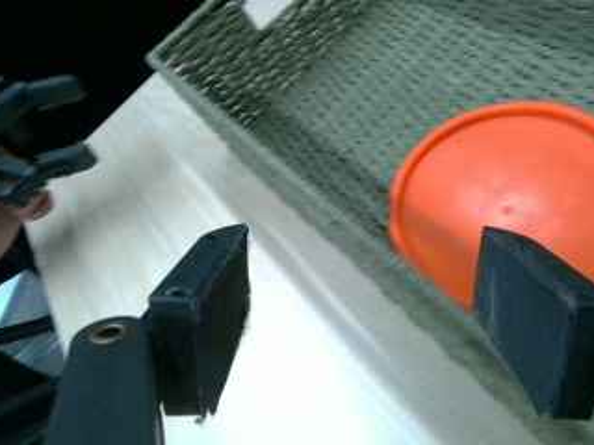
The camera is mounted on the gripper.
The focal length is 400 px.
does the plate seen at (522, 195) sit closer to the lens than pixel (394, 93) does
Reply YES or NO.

YES

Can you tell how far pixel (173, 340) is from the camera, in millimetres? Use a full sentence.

In camera coordinates, pixel (173, 340) has a depth of 70 millimetres.

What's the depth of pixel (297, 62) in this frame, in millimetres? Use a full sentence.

In this image, the depth of pixel (297, 62) is roughly 397 millimetres.

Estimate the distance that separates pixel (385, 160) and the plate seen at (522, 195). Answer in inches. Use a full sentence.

As the crow flies, pixel (385, 160) to the plate seen at (522, 195) is 4.2 inches.

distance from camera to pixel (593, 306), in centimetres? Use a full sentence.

In this image, the depth of pixel (593, 306) is roughly 6.2 centimetres.

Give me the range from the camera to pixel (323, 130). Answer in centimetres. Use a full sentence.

The depth of pixel (323, 130) is 36.2 centimetres.

